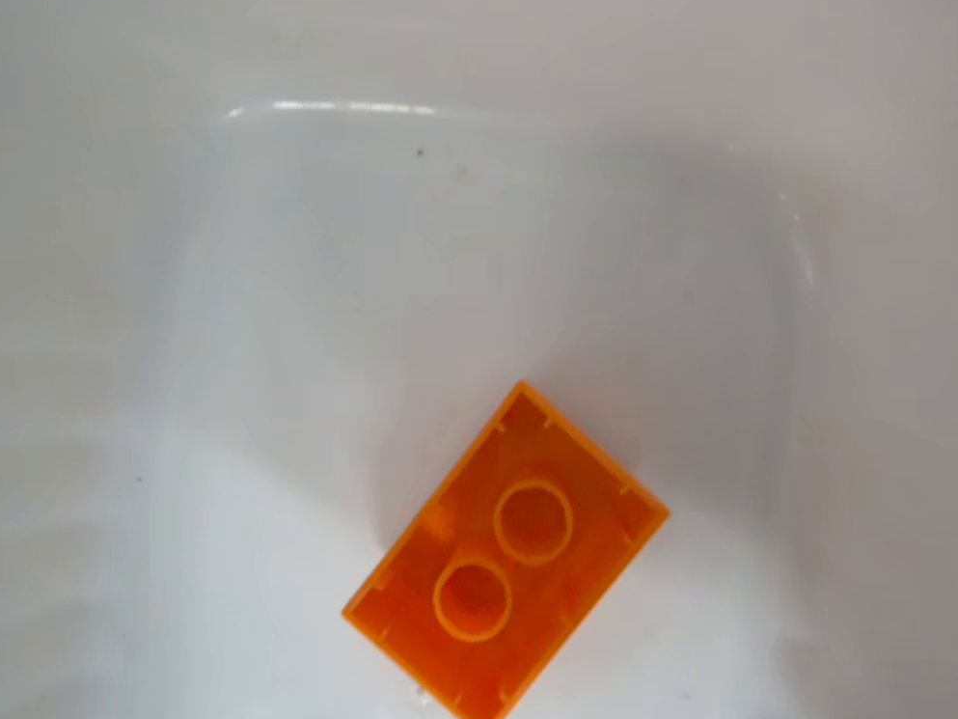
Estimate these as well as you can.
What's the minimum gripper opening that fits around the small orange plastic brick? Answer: I'd put it at 1.3 inches.
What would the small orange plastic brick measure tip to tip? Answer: My estimate is 1.9 inches.
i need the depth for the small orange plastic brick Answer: I'd estimate 4.3 inches.
